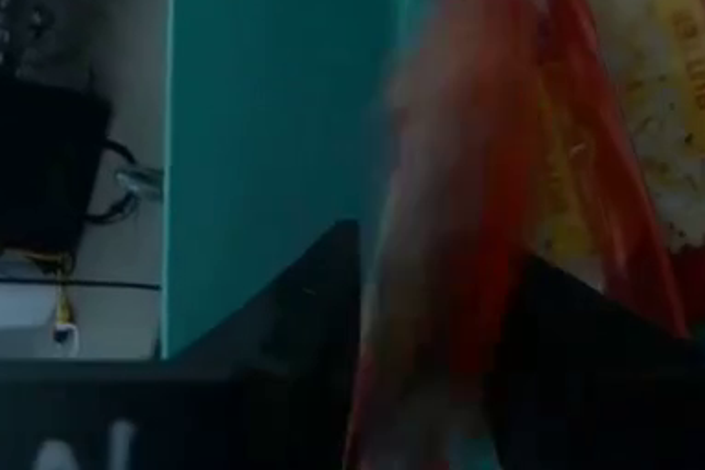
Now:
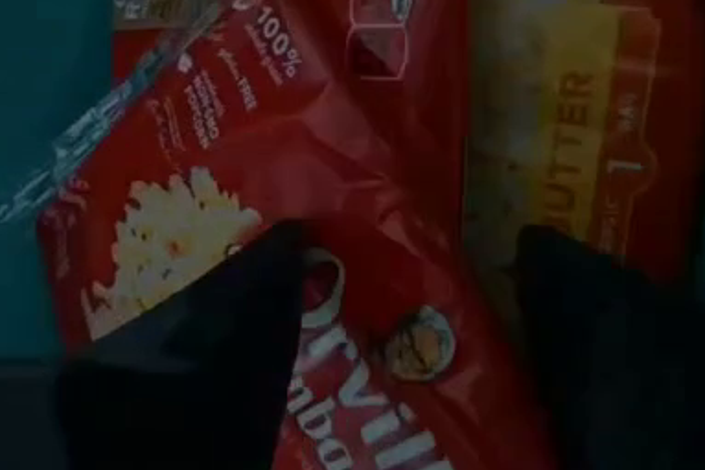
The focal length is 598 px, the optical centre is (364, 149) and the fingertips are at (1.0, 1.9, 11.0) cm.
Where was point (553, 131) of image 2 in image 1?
[679, 46]
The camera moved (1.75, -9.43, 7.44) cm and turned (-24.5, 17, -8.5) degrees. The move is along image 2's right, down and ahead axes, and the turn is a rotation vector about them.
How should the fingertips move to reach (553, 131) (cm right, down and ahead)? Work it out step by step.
Same point in image 1: (679, 46)
Lens distortion: small
Corrected for the turn = (679, 46) rotated by (24.5, -17, 8.5) degrees = (538, -186)
Parallax in y = -186 - 131 = -317 px
Pixels from centre = -186 - 149 = -335 px
Depth = (focal length · move down - pixels from centre · move ahead) / parallax = (598 · (-9.43) - (-335) · 7.44) / (-317) = (-5639.14 - (-2492.4)) / (-317) = -3146.74 / (-317) = 9.9 cm
Right of the camera = (x - centre x) · depth / focal length = (553 - 364) · 9.9 / 598 = 3.1 cm
Down from the camera = (y - centre y) · depth / focal length = (131 - 149) · 9.9 / 598 = -0.3 cm
From the fingertips = (right, down, depth) - fingertips = (3.1, -0.3, 9.9) - (1.0, 1.9, 11.0) = (2.1, -2.2, -1.1) cm
Would closing now pinch that exact spot? no
